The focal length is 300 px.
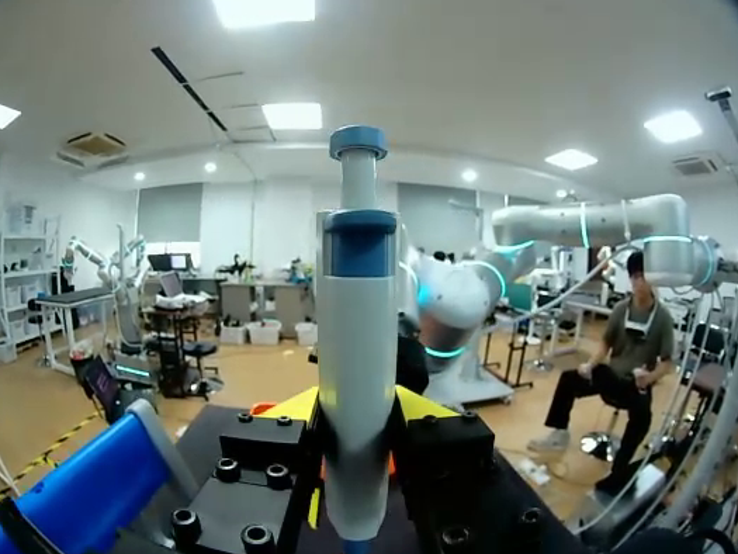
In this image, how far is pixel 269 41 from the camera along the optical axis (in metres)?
1.489

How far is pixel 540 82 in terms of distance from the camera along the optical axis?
1.784 metres

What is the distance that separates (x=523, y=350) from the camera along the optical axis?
2372mm

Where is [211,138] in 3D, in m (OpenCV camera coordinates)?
(-1.981, -1.774, 3.123)

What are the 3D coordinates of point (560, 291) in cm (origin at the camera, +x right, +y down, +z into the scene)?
(308.1, 23.4, 410.4)

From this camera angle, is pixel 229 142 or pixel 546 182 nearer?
pixel 229 142

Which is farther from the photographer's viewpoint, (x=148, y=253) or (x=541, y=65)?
(x=148, y=253)

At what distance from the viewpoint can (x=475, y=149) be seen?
12.133ft

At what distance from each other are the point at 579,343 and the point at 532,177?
9.209ft

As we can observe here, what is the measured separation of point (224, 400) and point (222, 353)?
3.784 feet

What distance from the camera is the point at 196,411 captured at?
1790 mm

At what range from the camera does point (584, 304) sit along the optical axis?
8.954 feet

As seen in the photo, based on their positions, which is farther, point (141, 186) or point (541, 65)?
point (141, 186)

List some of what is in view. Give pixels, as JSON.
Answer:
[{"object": "pipette", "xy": [354, 376]}]

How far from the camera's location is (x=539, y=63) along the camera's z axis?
1542mm

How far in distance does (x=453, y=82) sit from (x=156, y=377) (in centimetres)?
355.0

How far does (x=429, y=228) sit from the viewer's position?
5.633m

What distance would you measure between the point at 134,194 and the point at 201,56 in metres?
4.949
